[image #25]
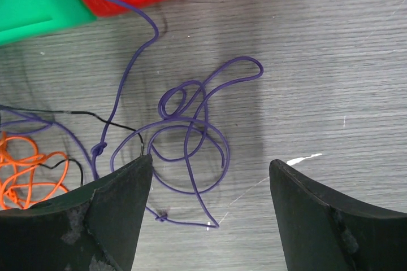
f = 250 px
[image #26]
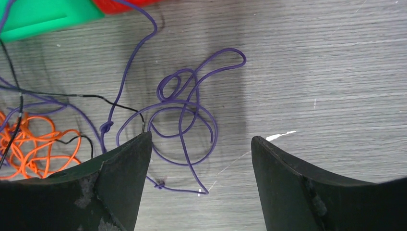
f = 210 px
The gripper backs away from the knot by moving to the right.
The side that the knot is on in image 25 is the left.
